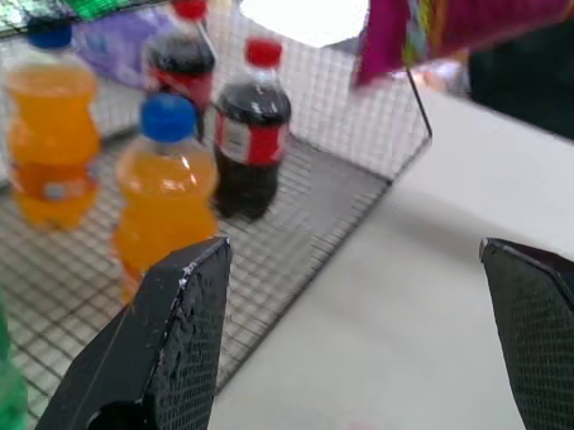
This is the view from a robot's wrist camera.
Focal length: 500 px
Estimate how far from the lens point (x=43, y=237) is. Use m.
About 0.391 meters from the camera.
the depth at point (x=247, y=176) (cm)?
That's 40.7 centimeters.
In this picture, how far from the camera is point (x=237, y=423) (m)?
0.295 meters.
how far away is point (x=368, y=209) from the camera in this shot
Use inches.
About 19.0 inches from the camera.
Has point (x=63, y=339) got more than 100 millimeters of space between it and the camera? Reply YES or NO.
YES
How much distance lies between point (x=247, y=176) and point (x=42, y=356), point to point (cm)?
I'd say 19.3 centimeters.
